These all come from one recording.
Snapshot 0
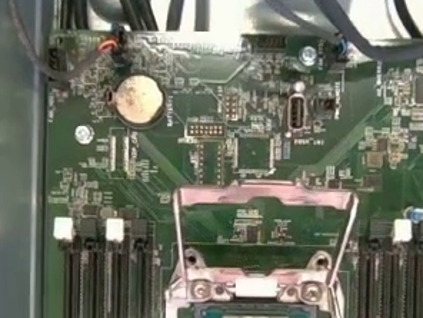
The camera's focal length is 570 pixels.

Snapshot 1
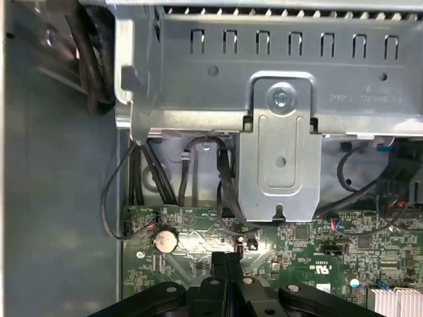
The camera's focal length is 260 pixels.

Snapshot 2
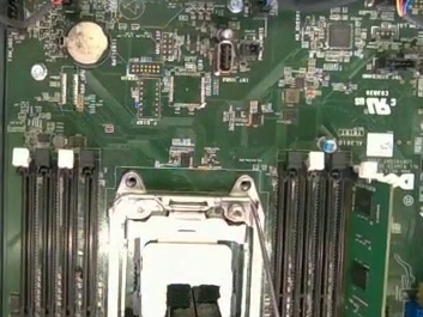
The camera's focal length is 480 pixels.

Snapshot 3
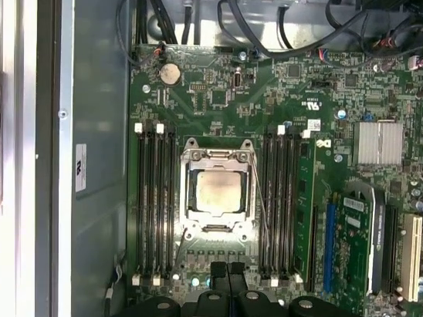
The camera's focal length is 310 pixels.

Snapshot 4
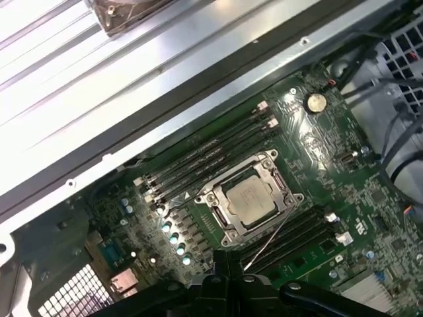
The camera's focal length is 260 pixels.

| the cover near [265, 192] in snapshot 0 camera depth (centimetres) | 24.0 |
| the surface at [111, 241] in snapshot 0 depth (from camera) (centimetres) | 22.8 |
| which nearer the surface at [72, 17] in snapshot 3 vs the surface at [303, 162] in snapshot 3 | surface at [72, 17] in snapshot 3 |
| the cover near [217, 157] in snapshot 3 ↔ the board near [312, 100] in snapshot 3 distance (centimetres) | 11.1 |
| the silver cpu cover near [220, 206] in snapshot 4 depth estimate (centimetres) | 27.7 |
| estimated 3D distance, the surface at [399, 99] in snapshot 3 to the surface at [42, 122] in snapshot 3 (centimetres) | 32.0 |
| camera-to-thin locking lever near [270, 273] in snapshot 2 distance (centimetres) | 23.9 |
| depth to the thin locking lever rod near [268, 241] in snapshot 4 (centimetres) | 28.1 |
